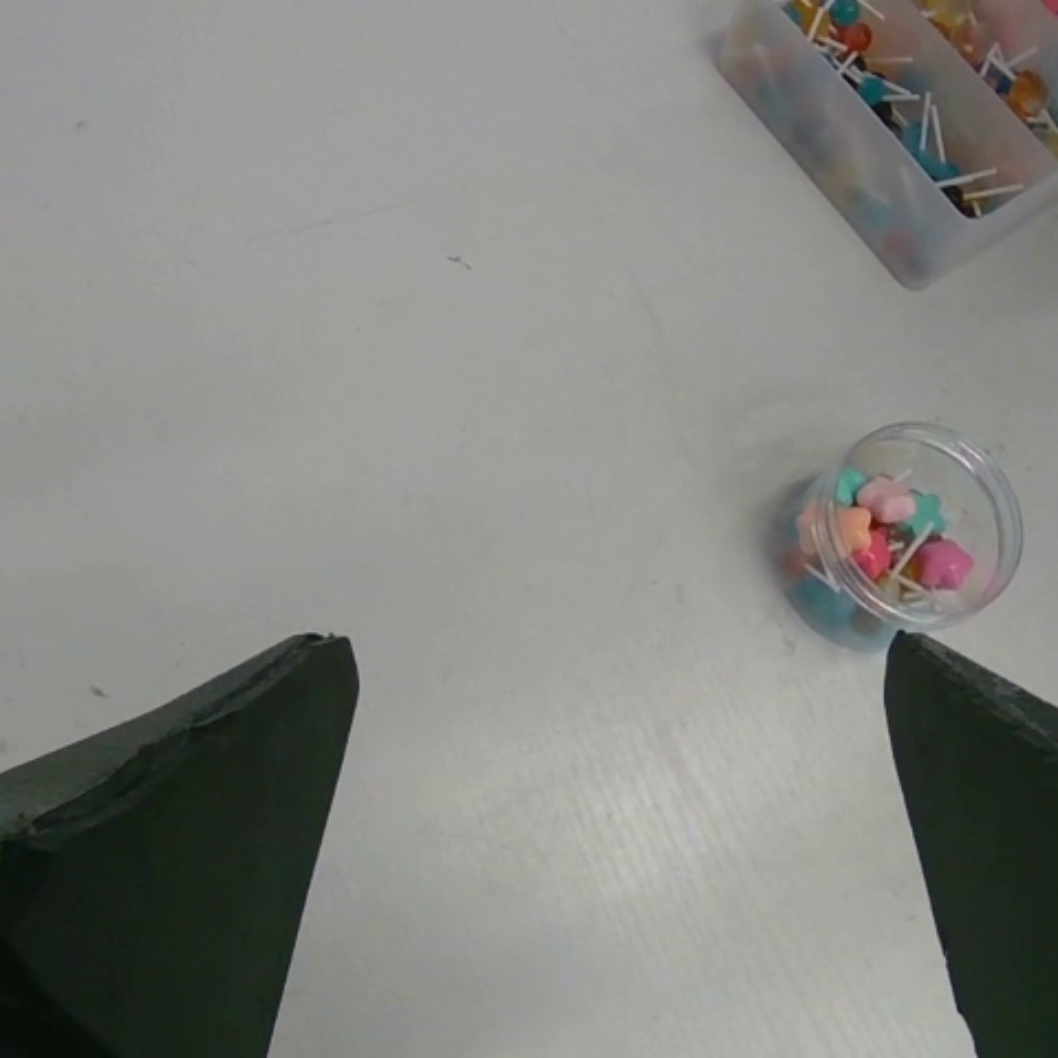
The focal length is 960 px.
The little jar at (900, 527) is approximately 10.2 centimetres in width.
